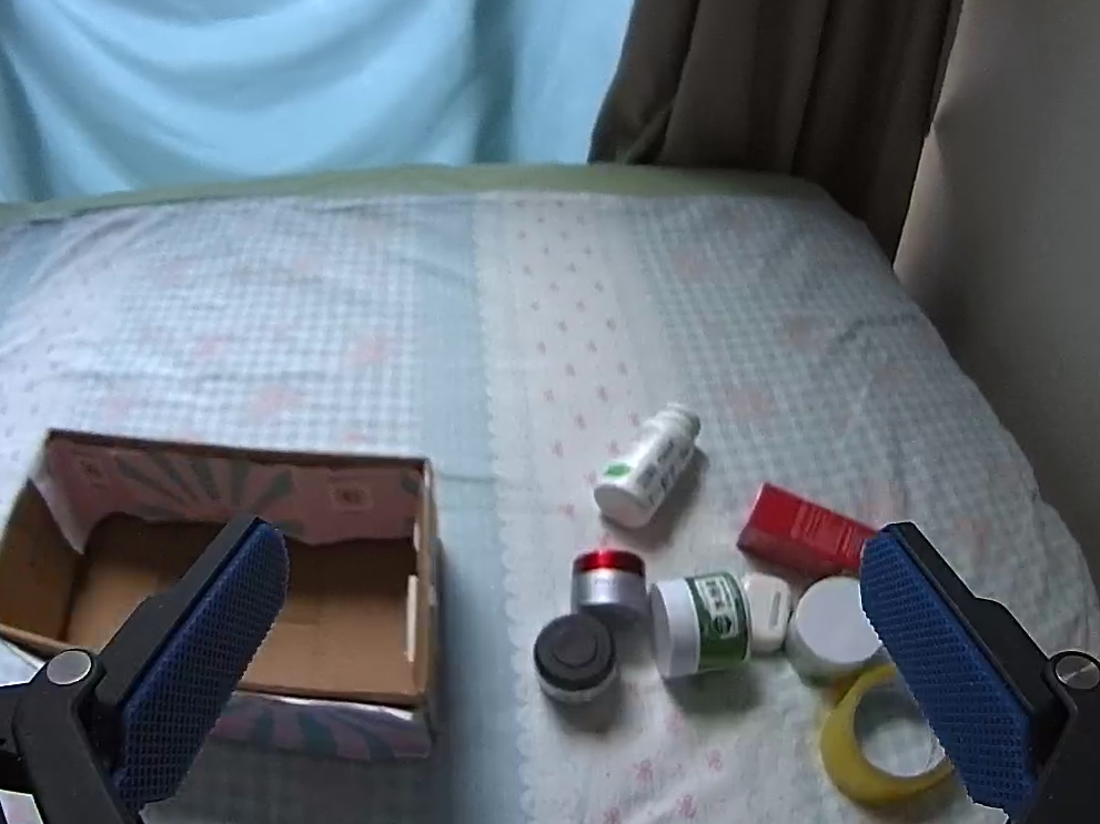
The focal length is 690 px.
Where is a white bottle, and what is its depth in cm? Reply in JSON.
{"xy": [634, 485], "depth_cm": 48.8}
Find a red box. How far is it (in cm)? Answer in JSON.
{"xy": [788, 530], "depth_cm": 46.7}
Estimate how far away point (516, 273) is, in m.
0.723
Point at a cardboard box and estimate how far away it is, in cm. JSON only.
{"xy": [110, 520], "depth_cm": 44.4}
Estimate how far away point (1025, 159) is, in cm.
70.7
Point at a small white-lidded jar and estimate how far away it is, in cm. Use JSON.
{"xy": [696, 614], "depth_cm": 39.6}
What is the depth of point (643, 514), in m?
0.490
